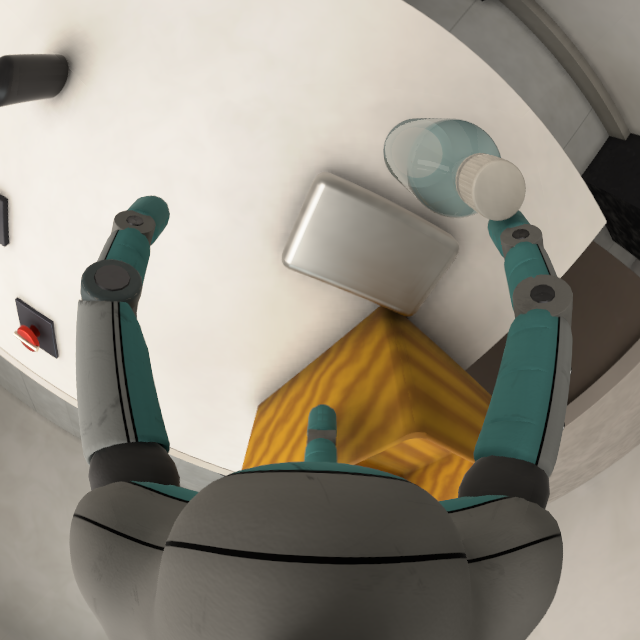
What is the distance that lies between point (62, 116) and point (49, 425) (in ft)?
12.133

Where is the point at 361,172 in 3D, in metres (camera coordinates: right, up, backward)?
(0.035, 0.123, -0.228)

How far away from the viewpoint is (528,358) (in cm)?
6.6

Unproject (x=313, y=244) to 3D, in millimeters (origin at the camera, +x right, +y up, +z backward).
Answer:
(-5, 61, -239)

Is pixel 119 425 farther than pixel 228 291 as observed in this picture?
No

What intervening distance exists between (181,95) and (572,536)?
1775 millimetres

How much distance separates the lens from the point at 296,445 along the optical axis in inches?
10.65

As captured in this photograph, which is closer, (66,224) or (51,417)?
(66,224)

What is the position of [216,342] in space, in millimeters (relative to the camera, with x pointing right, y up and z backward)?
(-126, -27, -349)

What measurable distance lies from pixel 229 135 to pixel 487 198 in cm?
20.6

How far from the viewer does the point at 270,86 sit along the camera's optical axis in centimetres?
18.4

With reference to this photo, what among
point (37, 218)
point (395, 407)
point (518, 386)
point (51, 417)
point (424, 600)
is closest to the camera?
point (424, 600)

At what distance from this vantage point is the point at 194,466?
7.626ft

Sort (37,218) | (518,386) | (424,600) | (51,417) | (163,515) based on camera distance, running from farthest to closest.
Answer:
(51,417), (37,218), (518,386), (163,515), (424,600)

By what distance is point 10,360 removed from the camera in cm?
42.5

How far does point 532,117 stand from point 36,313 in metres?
0.682

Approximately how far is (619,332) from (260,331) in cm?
70.5

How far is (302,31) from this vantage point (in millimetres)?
155

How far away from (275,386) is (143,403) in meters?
0.339

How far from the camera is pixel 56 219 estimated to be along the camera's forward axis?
0.807ft

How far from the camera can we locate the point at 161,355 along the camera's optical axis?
0.370m

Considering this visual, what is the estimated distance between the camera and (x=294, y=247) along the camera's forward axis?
0.241 meters
